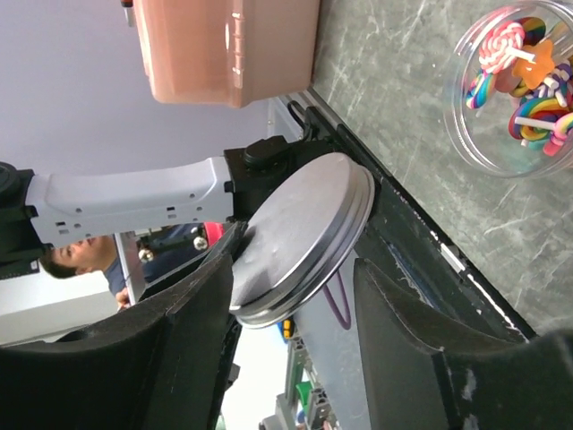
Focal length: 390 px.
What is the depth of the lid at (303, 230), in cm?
14.8
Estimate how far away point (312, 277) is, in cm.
13.2
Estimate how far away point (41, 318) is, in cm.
228.9
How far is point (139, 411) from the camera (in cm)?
6.5
